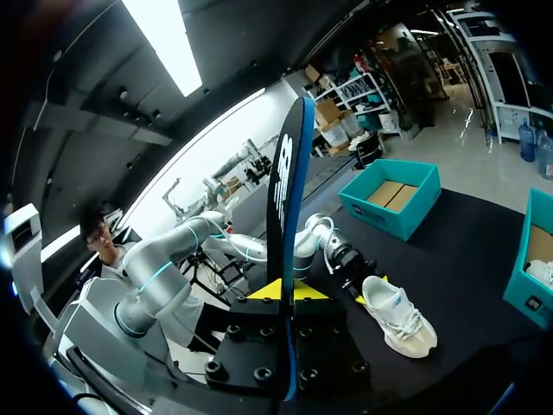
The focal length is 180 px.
> 2 meters — is the spot at pixel (336, 169) closer than that to the camera?
yes
> 3 meters — is the spot at pixel (212, 207) closer than that to the camera?
yes
> 0.11 meters — is the spot at pixel (411, 324) closer than that to the camera?
no
> 0.2 meters — is the spot at pixel (364, 290) closer than that to the camera?
no
> 1.1 meters — is the spot at pixel (406, 85) closer than that to the camera?
no
> 0.94 meters — is the spot at pixel (166, 91) closer than that to the camera?
no
> How far is the spot at pixel (405, 85) from where the picture was taken?
I'd estimate 2.31 meters.
